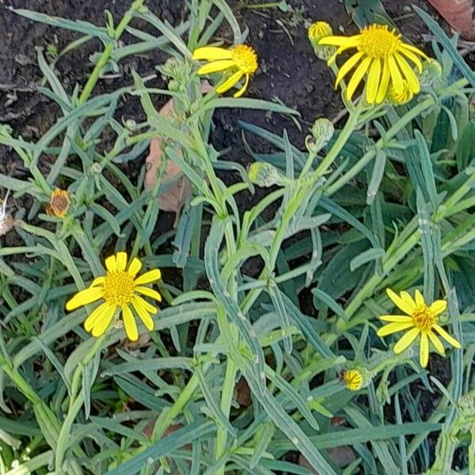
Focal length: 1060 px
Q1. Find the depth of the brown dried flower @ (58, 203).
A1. It's about 0.283 m away.

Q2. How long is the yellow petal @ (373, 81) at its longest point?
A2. About 0.011 m.

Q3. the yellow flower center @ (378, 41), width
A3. About 0.011 m.

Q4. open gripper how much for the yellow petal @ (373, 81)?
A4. About 0.003 m, judging by the image.

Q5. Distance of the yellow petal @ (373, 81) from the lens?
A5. Approximately 0.253 m.

